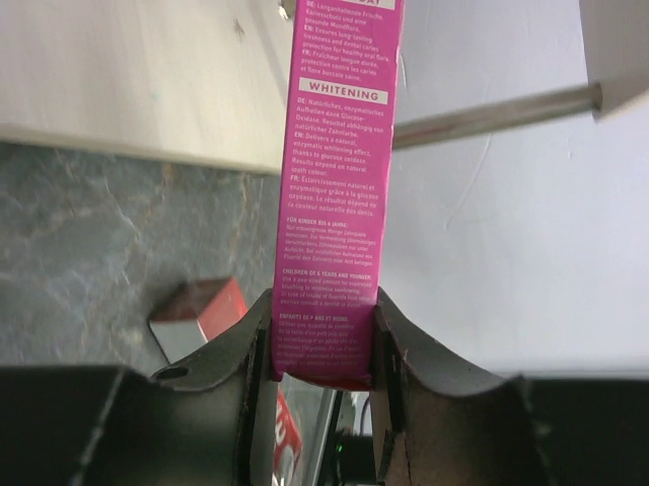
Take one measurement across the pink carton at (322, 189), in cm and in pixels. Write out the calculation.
True size ≈ 3.1 cm
Endpoints: (282, 186), (387, 195)
Size in the image = √((387 − 282)² + (195 − 186)²) = 105 px
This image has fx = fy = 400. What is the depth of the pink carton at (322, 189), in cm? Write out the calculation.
Depth = focal length × true size / size in the image = 400 × 3.1 / 105 = 11.8 cm
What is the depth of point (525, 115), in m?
0.344
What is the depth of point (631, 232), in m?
0.600
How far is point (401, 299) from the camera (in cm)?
76.3
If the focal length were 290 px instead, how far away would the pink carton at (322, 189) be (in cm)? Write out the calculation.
Depth = focal length × true size / size in the image = 290 × 3.1 / 105 = 8.6 cm
